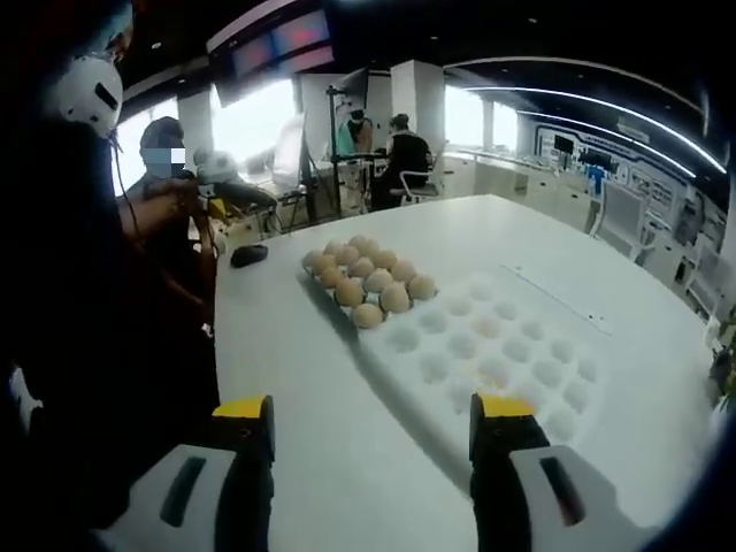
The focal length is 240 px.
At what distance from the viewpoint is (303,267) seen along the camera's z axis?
0.498m

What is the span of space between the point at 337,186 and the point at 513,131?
5.532 meters

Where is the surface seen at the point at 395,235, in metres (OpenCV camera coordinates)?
(0.061, -0.127, 0.619)

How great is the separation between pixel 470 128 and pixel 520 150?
1.510 m

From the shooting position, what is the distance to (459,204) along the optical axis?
0.863m

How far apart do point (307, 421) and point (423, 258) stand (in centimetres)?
39.3

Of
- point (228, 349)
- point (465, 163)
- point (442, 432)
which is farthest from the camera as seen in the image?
point (465, 163)

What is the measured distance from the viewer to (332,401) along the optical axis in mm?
247

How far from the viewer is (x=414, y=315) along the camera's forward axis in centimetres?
31.9

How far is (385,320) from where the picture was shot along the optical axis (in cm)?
31.3

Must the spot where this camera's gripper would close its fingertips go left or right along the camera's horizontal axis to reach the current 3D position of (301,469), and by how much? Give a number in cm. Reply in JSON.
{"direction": "left", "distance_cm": 7.9}

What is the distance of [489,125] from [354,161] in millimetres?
4568

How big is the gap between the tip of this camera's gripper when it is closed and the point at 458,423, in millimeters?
129

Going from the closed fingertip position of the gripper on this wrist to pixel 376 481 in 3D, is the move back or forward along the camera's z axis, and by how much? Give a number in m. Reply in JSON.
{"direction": "forward", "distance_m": 0.043}

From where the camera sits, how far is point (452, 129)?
4259 mm

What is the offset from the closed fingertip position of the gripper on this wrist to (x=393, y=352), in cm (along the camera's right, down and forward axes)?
(1.5, 2.4, 14.5)

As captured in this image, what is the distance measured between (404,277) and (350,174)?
2016 mm

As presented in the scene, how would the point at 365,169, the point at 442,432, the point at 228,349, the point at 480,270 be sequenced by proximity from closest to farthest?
the point at 442,432, the point at 228,349, the point at 480,270, the point at 365,169

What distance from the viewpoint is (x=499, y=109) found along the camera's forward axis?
4.106m

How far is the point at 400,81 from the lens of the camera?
3230mm

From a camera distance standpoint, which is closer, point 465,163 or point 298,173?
point 298,173

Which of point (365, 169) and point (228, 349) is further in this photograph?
point (365, 169)

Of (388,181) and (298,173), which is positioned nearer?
(298,173)

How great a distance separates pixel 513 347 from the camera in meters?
0.260

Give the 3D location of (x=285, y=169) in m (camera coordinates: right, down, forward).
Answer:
(-0.292, -0.392, 0.727)

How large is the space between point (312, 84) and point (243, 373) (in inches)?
196.05

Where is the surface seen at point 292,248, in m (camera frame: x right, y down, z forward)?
(-0.196, -0.088, 0.579)
